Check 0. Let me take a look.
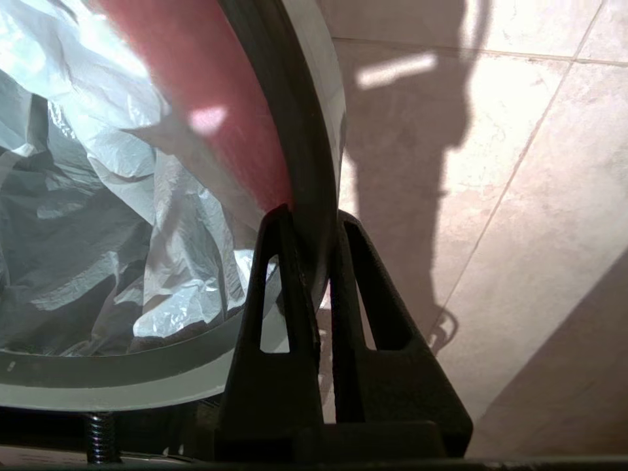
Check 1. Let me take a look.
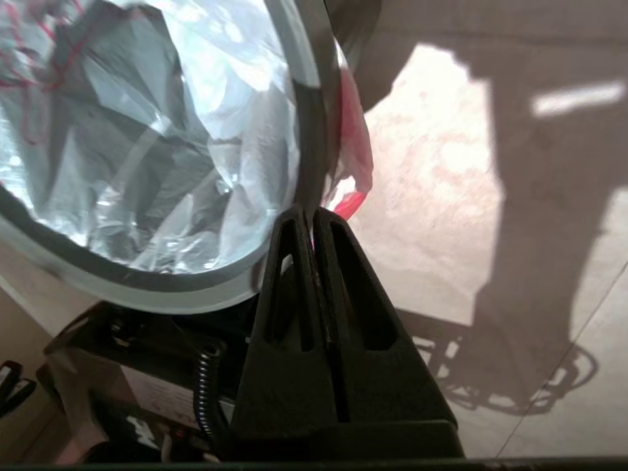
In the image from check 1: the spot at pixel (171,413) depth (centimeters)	43
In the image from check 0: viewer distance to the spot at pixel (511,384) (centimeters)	72
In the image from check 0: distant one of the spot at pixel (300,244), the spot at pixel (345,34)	spot at pixel (345,34)
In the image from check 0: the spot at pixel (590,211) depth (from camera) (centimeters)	50
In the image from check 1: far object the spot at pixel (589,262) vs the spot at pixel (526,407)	spot at pixel (526,407)
